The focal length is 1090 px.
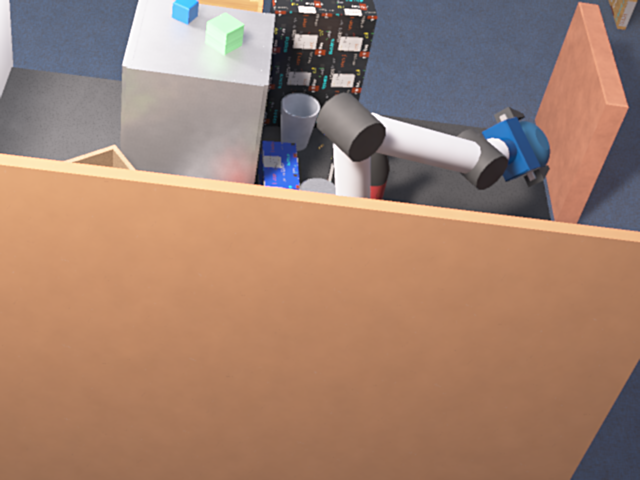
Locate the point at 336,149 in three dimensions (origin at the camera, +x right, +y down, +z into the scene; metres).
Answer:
(0.025, -0.136, 1.631)

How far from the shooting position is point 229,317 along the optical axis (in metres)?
1.61

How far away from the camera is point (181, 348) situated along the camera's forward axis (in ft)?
5.45

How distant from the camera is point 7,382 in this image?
1.73m

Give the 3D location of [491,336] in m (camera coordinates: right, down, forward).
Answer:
(0.257, 0.145, 1.629)

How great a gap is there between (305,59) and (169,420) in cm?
75.2

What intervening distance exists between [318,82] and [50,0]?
7.085 ft

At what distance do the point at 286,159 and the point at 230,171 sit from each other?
15.0 cm

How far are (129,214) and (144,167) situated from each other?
1.571ft

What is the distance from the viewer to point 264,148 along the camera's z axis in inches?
80.82

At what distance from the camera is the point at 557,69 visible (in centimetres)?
371.4

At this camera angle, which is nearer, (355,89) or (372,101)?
(355,89)

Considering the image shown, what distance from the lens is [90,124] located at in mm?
2141

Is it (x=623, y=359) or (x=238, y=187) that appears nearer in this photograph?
(x=238, y=187)

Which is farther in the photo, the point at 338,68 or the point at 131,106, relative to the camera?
the point at 338,68

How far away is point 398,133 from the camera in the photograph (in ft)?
5.40

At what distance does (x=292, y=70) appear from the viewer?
2122 millimetres
